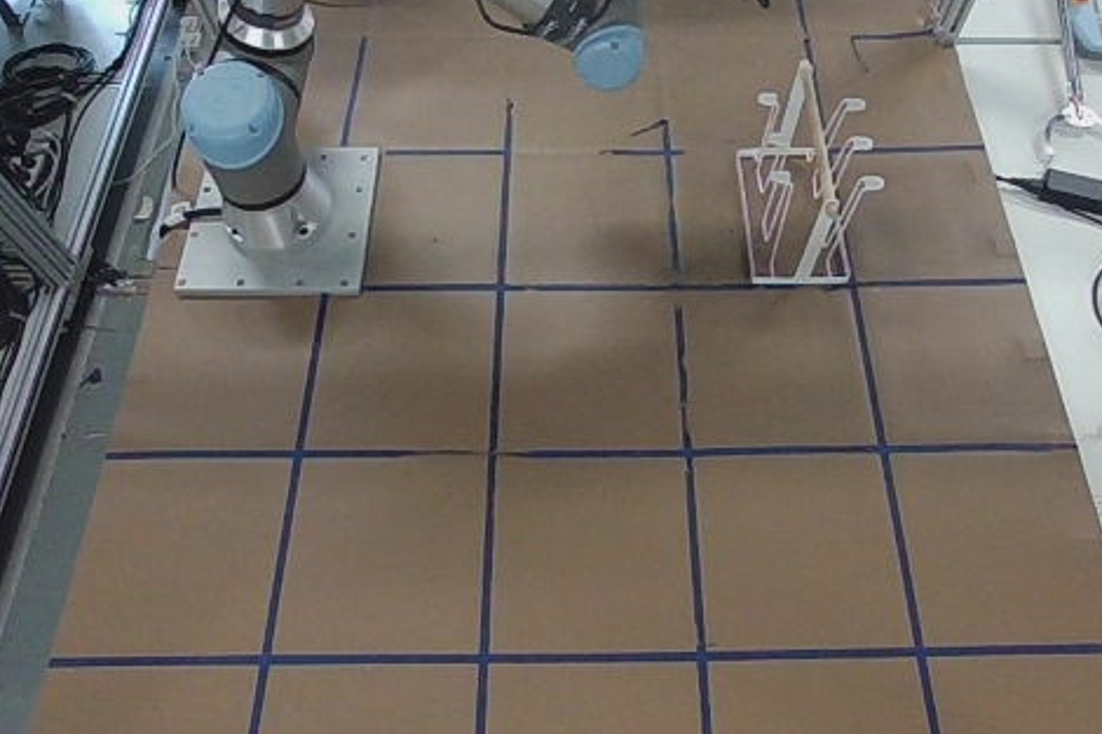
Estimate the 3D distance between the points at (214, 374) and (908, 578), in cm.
88.5
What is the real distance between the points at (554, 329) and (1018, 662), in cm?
65.8
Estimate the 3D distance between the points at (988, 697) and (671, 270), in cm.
62.5
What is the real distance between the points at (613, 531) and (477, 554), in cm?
16.0
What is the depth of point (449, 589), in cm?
98.1
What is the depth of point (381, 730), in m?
0.910
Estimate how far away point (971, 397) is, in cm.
108.9
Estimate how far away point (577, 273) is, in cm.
119.0
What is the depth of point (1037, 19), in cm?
153.0
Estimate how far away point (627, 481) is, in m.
1.042
